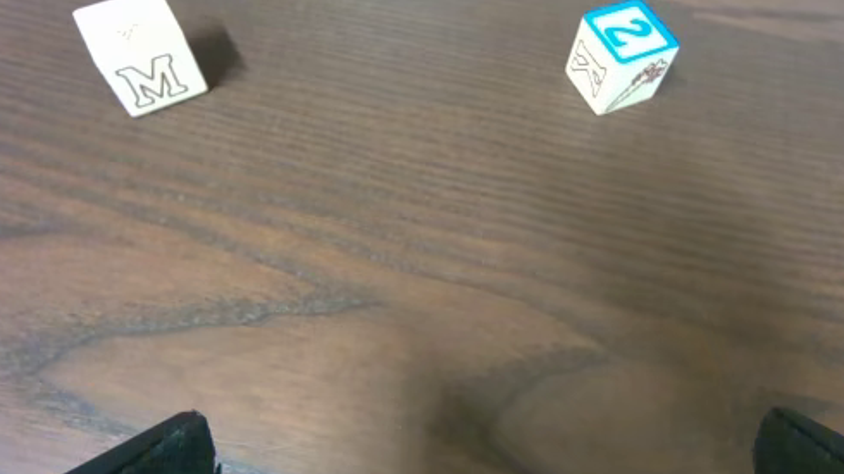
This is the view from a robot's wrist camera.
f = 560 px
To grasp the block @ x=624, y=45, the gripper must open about 4cm.
